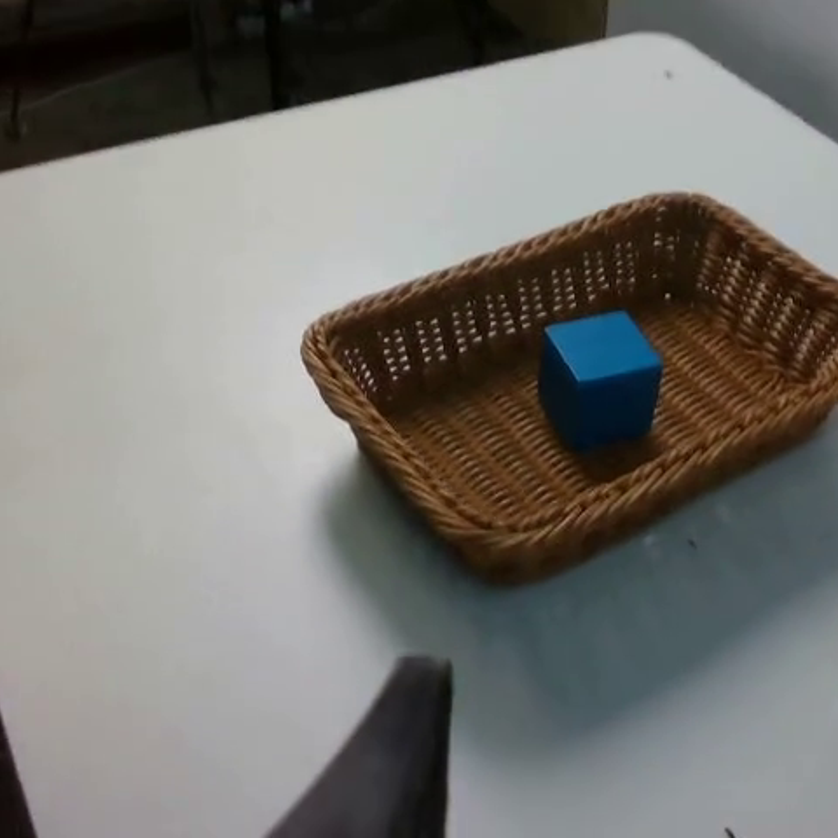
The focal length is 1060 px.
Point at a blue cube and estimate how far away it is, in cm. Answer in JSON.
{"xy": [599, 377], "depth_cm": 55.9}
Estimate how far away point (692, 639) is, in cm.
52.5
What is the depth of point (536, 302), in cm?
65.3
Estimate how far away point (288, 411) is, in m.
0.625
